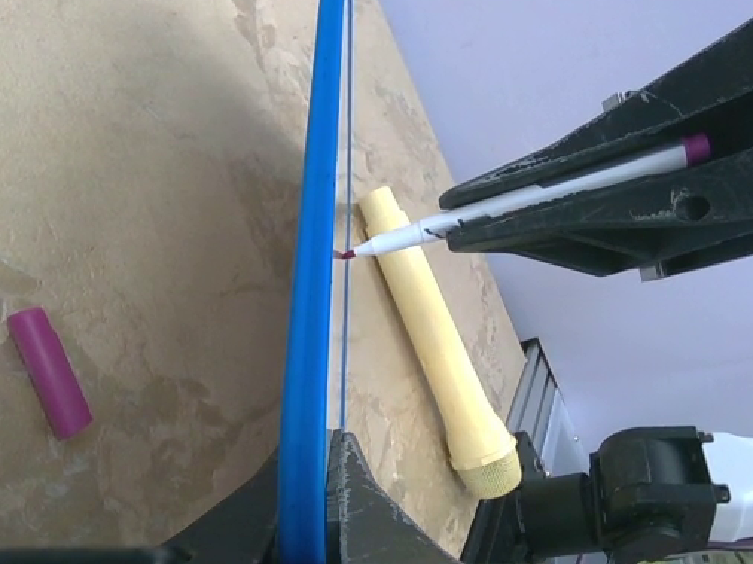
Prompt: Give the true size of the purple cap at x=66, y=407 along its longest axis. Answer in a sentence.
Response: That's around 4.1 cm.

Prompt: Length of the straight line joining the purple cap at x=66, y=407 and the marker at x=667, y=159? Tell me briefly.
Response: Roughly 21.1 cm.

